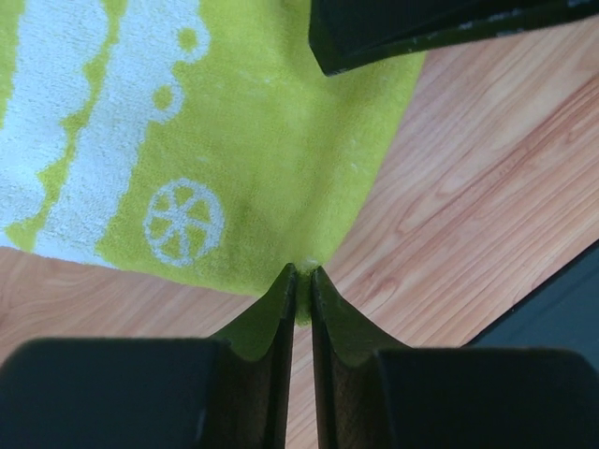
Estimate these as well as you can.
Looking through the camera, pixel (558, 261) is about 7.0 inches away.
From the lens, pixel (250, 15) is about 4.9 inches away.
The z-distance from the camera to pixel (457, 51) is 5.7 inches.
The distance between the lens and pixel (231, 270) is 5.8 inches.
